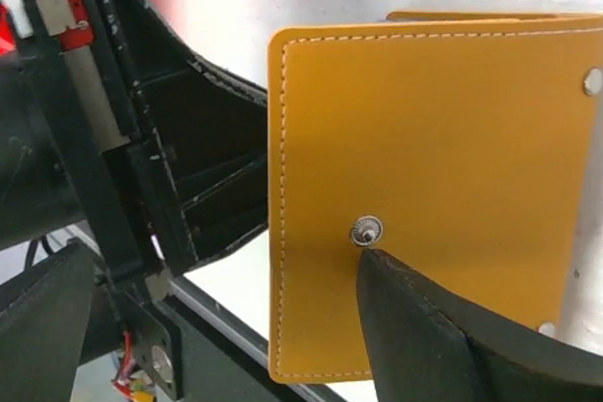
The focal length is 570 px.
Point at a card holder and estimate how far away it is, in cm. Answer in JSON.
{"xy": [432, 105], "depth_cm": 13.7}
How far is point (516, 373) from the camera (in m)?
0.07
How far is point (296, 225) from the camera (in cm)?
14.8
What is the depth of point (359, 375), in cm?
16.7
